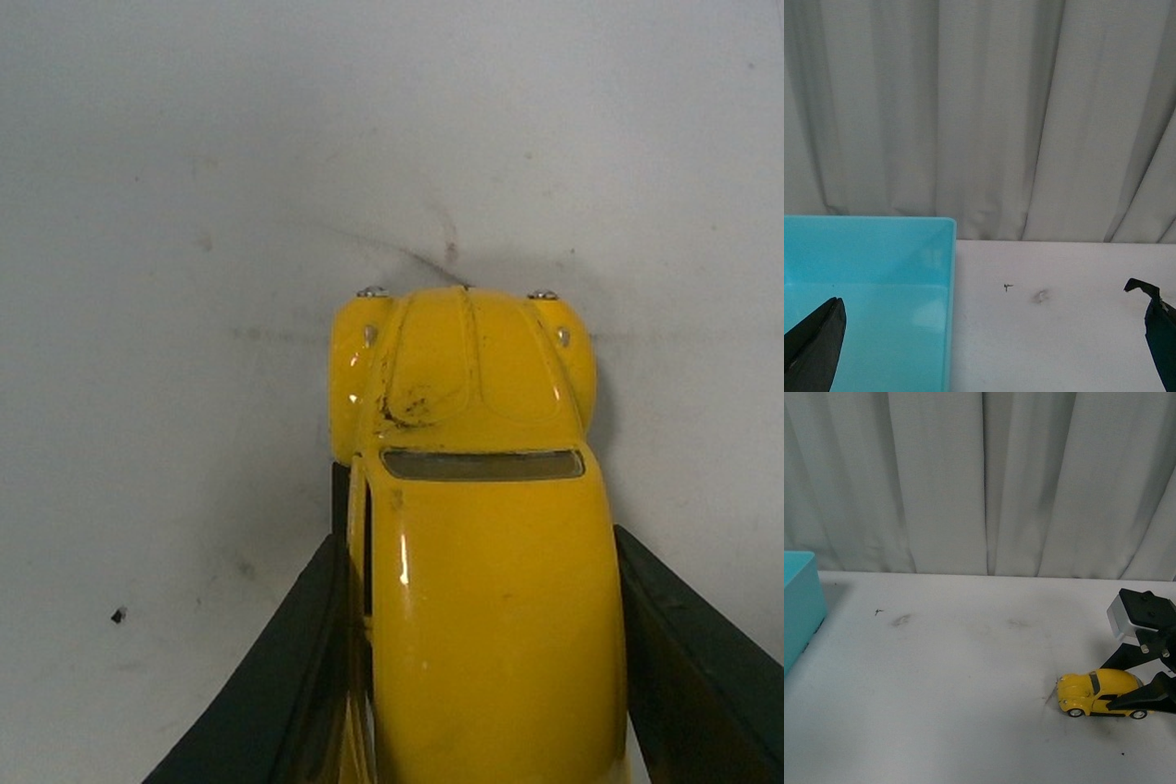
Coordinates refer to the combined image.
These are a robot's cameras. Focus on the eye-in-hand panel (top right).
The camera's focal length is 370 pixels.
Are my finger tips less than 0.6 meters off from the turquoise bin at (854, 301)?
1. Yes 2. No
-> 1. Yes
